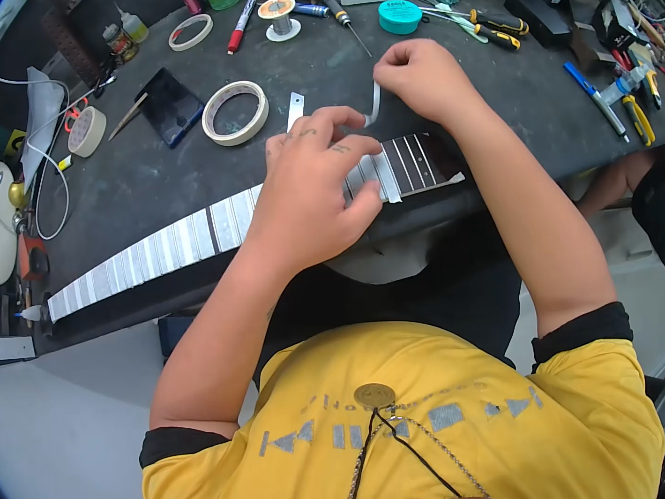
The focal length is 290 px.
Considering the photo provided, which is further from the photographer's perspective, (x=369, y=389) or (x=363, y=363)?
(x=363, y=363)

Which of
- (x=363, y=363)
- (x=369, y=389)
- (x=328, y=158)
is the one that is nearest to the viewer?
(x=328, y=158)

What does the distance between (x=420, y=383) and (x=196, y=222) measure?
309 mm

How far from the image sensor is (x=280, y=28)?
1.102 feet

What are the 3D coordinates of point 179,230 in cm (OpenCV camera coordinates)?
(-17.8, -2.1, 29.9)

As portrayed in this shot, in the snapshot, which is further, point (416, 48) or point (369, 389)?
point (369, 389)

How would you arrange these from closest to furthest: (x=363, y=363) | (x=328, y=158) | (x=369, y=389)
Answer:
(x=328, y=158) < (x=369, y=389) < (x=363, y=363)

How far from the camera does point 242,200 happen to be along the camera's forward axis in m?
0.297

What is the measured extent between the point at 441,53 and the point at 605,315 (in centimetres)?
31.5

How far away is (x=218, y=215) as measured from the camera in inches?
11.68

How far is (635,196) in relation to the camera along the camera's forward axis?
0.560m

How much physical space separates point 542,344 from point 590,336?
6.7cm

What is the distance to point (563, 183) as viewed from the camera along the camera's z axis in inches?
37.26

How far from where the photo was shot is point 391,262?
1048 mm

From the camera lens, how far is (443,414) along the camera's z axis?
0.726ft

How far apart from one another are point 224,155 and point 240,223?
11.3cm

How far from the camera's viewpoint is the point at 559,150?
11.86 inches

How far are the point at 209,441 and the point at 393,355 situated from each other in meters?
0.237

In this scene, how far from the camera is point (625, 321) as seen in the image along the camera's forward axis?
0.175 meters

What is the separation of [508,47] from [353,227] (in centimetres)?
40.7

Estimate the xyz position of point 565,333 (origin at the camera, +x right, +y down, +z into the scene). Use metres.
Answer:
(0.232, 0.089, 0.212)

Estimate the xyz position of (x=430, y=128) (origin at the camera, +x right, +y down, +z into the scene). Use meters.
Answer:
(0.110, -0.139, 0.296)
